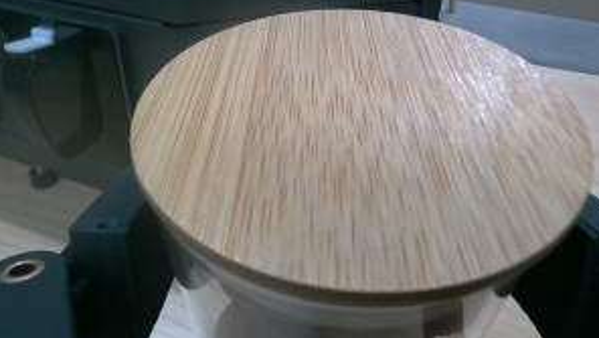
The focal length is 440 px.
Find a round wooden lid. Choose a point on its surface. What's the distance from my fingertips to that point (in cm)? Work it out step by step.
Where the fingertips would meet: at (329, 172), depth ≈ 11.2 cm
Round wooden lid: at (363, 152), depth ≈ 6.4 cm
Ahead = object depth − fingertip depth = 6.4 − 11.2 = -4.8 cm
Right of the fingertips ≈ 0.1 cm
Down from the fingertips ≈ -0.6 cm
Distance = √(ahead² + right² + down²) = √((-4.8)² + 0.1² + (-0.6)²) = 4.8 cm
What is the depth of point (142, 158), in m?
0.064
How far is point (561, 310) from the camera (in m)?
0.074
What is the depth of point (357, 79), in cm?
7.9
